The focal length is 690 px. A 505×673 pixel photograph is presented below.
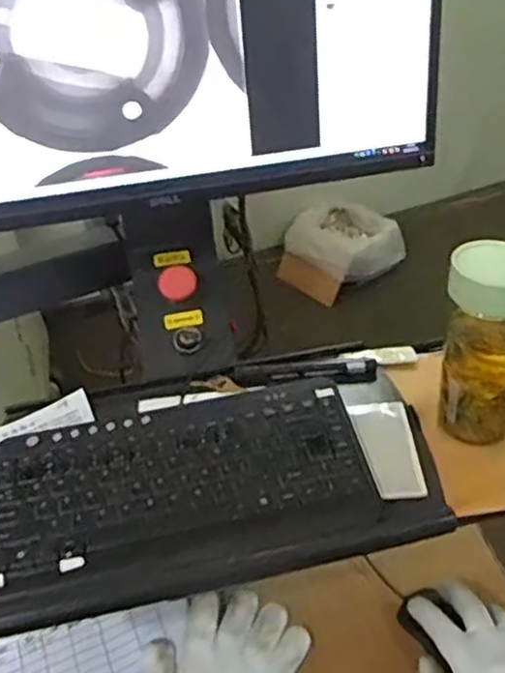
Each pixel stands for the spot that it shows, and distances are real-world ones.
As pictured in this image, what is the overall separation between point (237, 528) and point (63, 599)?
0.14 metres

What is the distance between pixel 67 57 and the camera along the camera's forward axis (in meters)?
0.56

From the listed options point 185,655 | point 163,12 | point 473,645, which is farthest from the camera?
point 185,655

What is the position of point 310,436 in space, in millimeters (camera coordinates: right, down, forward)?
(51, 85, 619)

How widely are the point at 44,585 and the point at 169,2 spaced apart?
0.47 m

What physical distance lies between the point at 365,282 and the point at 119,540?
64.83 inches

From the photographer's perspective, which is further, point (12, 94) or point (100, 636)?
point (100, 636)

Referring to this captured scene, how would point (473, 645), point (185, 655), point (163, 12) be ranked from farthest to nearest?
point (185, 655), point (473, 645), point (163, 12)

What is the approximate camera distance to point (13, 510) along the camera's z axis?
0.59 metres

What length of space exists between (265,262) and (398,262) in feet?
1.37

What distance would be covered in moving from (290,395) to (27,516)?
0.801 ft

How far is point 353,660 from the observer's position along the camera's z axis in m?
0.68

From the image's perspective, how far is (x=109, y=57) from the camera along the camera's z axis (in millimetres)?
567

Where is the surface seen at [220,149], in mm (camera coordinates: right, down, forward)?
(-31, -183, 656)

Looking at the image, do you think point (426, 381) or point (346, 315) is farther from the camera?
point (346, 315)

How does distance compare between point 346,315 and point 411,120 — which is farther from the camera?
point 346,315

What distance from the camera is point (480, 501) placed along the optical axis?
57.0 centimetres

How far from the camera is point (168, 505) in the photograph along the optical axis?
58.7 centimetres

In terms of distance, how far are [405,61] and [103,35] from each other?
0.28 metres

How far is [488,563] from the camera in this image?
0.73 meters

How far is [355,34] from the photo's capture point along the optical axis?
0.60 meters

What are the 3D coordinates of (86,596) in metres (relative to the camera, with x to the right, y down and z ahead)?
(-0.121, 0.187, 0.542)

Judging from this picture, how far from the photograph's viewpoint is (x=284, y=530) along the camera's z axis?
0.57 metres
